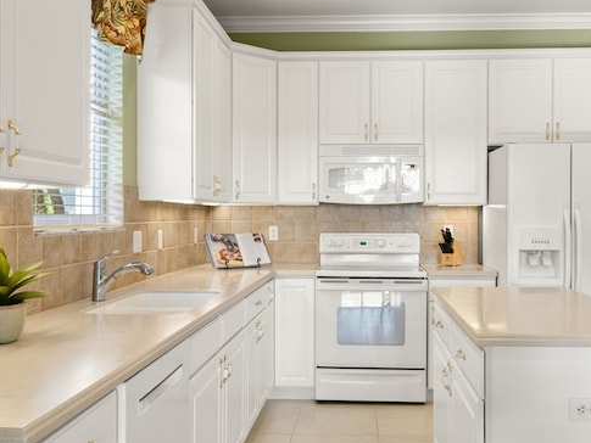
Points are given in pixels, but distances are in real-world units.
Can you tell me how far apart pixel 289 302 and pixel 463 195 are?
4.98 ft

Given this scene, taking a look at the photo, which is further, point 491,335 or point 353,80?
point 353,80

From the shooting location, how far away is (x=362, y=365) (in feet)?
10.9

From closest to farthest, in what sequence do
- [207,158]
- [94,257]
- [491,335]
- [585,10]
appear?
1. [491,335]
2. [94,257]
3. [207,158]
4. [585,10]

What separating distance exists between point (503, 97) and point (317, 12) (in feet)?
5.13

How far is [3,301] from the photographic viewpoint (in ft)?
4.72

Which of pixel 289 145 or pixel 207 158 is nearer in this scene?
pixel 207 158

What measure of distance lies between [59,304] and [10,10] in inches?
46.1

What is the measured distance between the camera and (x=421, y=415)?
3.13m

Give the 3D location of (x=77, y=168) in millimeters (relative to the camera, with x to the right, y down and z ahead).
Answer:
(-690, -169, 1601)

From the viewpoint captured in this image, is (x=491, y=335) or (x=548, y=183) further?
(x=548, y=183)

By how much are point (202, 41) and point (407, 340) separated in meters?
2.32

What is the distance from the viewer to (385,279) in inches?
130

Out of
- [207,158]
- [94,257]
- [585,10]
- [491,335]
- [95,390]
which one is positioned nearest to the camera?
[95,390]

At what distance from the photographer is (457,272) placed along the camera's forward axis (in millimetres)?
3320

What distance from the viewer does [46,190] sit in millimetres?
2044

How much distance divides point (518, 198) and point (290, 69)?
1902 millimetres

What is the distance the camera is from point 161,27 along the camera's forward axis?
2775mm

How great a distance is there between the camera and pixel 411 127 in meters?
3.61

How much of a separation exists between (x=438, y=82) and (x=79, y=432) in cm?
330

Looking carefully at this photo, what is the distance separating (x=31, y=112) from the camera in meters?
1.37

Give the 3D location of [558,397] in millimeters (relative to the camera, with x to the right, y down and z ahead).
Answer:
(831, 556, 1481)

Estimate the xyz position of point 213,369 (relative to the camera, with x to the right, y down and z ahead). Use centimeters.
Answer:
(-33, 61, 204)
